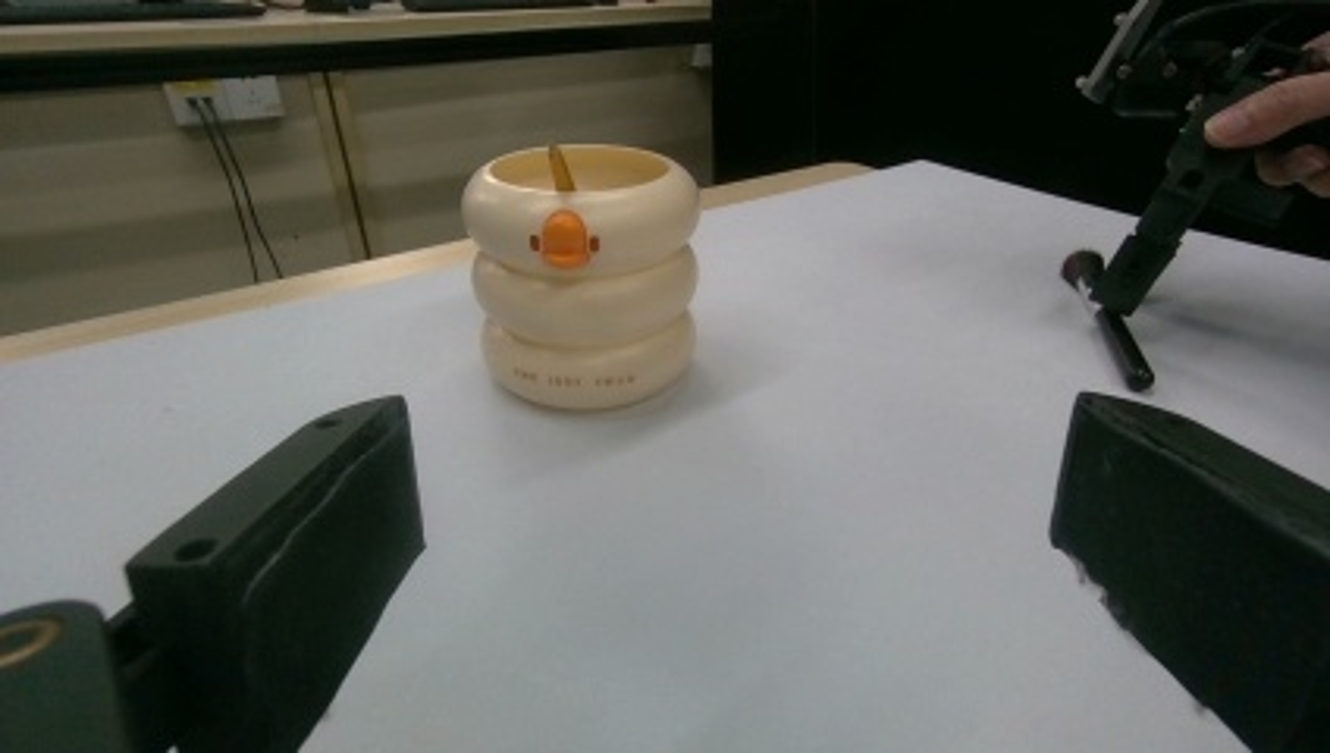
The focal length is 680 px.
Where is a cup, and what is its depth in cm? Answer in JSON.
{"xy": [585, 280], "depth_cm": 27.2}
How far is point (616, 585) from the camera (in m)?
0.22
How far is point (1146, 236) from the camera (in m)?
0.34
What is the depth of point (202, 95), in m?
1.16
